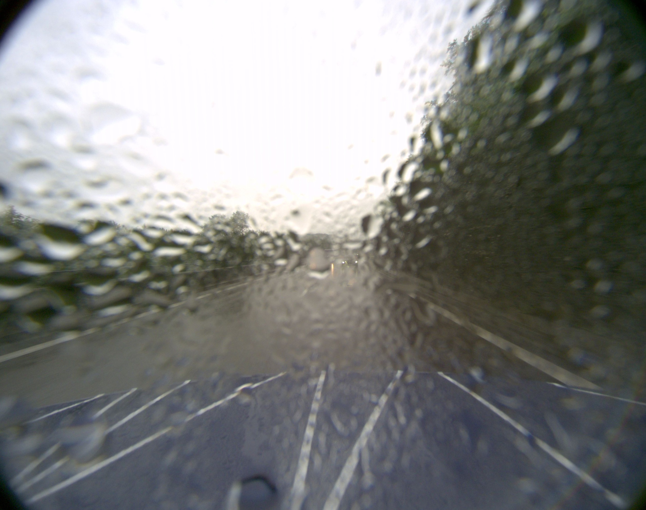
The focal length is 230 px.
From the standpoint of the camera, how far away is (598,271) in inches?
147

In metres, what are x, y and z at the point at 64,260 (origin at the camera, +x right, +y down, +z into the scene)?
(-13.42, 0.16, 11.74)

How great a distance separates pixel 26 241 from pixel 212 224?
48.9 feet

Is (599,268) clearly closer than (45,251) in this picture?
Yes

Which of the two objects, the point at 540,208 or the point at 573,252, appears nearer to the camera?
the point at 573,252

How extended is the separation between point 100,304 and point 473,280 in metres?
11.1

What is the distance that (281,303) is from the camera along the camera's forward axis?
7891mm

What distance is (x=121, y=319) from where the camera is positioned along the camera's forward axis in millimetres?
6359

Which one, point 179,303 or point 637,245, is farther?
point 179,303

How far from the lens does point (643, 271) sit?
3228 mm

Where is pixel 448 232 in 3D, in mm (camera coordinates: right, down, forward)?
(5173, -1054, 9445)

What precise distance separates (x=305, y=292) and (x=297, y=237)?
6609cm

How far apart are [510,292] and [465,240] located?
9.70 ft

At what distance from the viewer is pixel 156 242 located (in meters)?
17.5

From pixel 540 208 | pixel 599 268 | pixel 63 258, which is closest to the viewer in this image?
pixel 599 268

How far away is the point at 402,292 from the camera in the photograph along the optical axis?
927cm

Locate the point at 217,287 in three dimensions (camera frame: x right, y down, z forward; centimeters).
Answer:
(-544, 156, 1160)

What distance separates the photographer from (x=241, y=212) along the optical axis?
28.3m

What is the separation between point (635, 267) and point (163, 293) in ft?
40.5

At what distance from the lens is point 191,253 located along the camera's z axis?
1919 cm

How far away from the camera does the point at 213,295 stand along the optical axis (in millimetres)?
9772

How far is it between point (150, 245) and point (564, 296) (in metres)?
22.9

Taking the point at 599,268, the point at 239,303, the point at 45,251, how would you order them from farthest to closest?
1. the point at 45,251
2. the point at 239,303
3. the point at 599,268
